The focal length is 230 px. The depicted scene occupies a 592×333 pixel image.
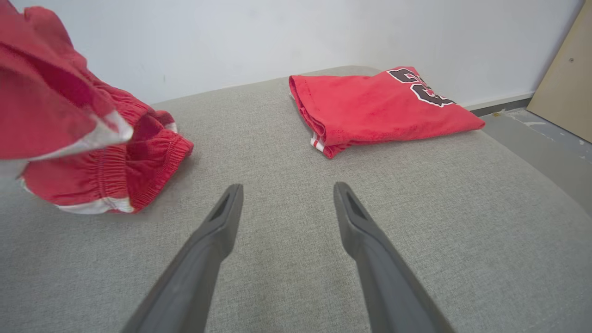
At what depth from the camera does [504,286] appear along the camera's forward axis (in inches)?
6.01

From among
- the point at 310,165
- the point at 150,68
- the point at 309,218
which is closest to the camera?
the point at 309,218

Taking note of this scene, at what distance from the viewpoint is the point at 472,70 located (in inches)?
28.03

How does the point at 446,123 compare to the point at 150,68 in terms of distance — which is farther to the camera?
the point at 150,68

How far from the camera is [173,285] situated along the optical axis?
62mm

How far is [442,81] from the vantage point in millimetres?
714

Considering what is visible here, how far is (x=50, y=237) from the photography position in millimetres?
198

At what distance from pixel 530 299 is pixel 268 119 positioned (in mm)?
304

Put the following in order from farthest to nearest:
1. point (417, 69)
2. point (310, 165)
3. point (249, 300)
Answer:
1. point (417, 69)
2. point (310, 165)
3. point (249, 300)

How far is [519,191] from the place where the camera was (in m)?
0.21

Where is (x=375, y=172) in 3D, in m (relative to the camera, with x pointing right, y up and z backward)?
(0.079, 0.011, -0.227)

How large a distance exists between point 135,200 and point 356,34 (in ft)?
2.06

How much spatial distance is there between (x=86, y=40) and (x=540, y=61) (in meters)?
1.34

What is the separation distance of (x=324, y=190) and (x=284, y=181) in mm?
41

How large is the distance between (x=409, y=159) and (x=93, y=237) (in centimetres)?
30.9

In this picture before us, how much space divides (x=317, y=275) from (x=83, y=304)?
0.17 meters

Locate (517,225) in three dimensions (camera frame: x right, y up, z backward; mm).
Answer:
(184, -35, -182)

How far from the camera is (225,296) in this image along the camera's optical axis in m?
0.16

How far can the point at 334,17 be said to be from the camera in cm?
54.4

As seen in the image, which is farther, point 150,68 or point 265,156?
point 150,68

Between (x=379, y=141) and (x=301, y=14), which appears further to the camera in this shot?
(x=301, y=14)

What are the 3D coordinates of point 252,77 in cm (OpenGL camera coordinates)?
(-11.3, 27.4, -58.9)

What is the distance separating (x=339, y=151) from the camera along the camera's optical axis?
24.6 centimetres
